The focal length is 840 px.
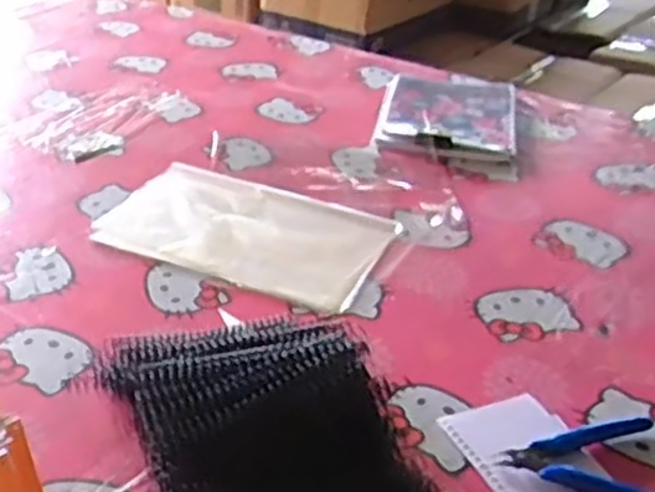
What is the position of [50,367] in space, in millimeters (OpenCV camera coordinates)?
(-213, 93, 615)

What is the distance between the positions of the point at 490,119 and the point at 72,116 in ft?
1.67

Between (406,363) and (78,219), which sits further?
(78,219)

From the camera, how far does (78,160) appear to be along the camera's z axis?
35.94 inches

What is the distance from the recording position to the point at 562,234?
864 mm

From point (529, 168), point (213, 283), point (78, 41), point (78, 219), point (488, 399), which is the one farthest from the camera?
point (78, 41)

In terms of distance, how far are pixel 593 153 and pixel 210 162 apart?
0.45m

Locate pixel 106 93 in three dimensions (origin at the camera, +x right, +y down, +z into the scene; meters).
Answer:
(-0.292, -0.201, 1.083)

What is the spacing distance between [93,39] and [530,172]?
2.236 ft

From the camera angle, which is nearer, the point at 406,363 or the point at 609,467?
the point at 609,467

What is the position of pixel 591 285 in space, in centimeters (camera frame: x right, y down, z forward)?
(22.8, 3.6, 78.8)

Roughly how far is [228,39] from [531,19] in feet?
4.53

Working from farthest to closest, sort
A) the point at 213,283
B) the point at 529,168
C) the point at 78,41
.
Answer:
the point at 78,41, the point at 529,168, the point at 213,283

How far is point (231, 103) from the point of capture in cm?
108.8

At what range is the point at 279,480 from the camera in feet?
1.70

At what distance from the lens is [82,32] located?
50.55 inches

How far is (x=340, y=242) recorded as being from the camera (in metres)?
0.79

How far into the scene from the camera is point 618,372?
0.69m

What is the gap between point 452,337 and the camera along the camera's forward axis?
0.71m

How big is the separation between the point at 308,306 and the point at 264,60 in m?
0.61

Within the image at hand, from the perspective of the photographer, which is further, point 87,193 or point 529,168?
point 529,168

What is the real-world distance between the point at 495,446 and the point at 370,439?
0.330ft

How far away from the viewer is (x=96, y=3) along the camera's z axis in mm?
1406
